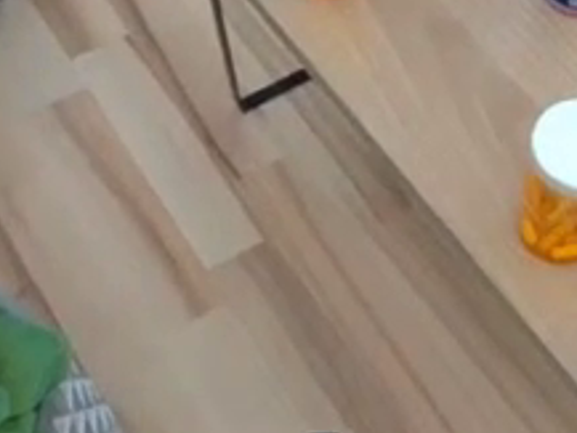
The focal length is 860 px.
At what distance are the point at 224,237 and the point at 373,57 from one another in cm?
18.0

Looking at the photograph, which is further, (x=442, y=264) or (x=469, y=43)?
(x=442, y=264)

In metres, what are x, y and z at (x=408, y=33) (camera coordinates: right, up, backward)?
(0.064, 0.095, -0.464)

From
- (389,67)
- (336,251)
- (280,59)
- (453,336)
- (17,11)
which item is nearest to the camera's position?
(389,67)

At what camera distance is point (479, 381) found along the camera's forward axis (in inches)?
20.08

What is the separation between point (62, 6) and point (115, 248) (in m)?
0.217

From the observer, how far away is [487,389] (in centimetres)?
50.7

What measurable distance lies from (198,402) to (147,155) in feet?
0.608

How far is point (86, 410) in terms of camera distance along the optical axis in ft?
1.422

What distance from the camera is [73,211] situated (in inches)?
23.80

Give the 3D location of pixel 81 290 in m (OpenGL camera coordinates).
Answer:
(-0.126, -0.048, -0.573)

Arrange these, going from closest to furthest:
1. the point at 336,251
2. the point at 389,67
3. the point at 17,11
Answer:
the point at 389,67, the point at 336,251, the point at 17,11

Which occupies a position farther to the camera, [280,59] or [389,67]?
[280,59]

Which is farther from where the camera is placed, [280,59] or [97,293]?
[280,59]

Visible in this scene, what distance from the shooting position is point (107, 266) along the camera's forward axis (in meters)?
0.579

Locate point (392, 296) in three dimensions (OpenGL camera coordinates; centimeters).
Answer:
(6.6, -5.1, -54.8)

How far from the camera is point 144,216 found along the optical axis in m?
0.598

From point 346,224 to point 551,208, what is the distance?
0.776 feet

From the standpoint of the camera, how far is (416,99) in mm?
441

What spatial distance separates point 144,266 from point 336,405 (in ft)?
0.507

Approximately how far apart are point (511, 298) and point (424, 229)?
195mm

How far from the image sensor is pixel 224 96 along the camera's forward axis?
0.646 m

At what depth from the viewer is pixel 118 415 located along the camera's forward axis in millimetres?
525
